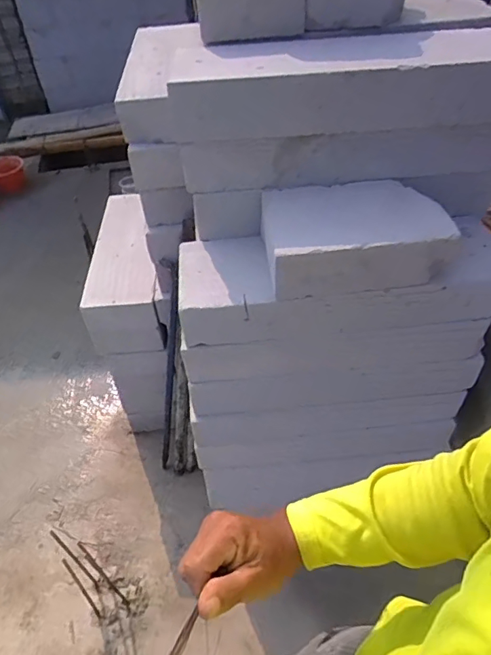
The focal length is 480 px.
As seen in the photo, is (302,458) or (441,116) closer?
(441,116)

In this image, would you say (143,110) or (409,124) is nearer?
(409,124)

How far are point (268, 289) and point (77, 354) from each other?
147.1 centimetres

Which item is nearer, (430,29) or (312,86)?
(312,86)

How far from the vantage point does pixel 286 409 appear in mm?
1037

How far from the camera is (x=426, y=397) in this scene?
1.030 metres

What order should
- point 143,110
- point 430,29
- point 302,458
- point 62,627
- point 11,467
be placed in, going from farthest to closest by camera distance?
point 11,467
point 62,627
point 302,458
point 143,110
point 430,29

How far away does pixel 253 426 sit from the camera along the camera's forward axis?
1.065 metres

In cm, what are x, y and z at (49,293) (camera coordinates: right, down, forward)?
(-89.5, -15.4, 221.1)

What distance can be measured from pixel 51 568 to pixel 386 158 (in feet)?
4.685

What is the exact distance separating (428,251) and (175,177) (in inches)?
24.35

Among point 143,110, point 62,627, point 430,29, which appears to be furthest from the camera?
point 62,627

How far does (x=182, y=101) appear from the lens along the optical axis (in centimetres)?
80.6

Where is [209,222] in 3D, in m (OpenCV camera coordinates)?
(-0.071, -0.206, 0.950)

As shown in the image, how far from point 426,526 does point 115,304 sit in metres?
1.045

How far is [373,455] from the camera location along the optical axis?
1162 millimetres

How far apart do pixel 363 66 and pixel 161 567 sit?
4.427ft

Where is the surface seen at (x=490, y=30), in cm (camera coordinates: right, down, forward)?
(41.9, -50.9, 82.6)

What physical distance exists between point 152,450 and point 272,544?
130.6 cm

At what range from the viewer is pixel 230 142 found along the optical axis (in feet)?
2.766

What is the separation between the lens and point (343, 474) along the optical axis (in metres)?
1.201

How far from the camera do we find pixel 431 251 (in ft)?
2.510

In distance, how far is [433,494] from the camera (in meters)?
0.421
